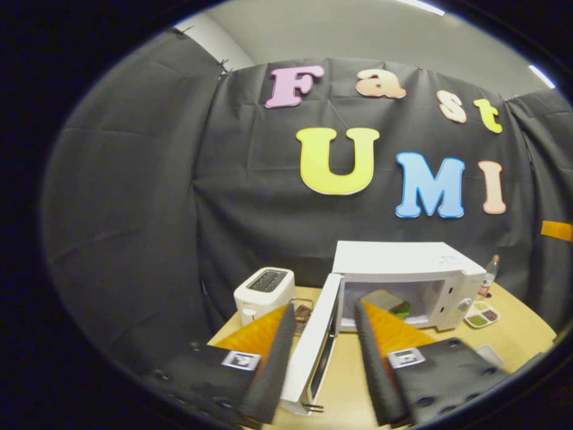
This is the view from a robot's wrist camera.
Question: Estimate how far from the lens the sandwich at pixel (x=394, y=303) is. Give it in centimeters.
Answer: It's roughly 49.8cm from the lens.

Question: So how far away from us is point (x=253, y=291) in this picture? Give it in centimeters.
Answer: I'd estimate 49.0cm.

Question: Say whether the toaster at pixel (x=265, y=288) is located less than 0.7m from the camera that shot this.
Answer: Yes.

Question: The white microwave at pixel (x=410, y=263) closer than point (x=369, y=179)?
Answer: Yes.

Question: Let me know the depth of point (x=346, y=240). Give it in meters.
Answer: Estimated at 0.740m.

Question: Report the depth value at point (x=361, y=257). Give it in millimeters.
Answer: About 503mm from the camera.

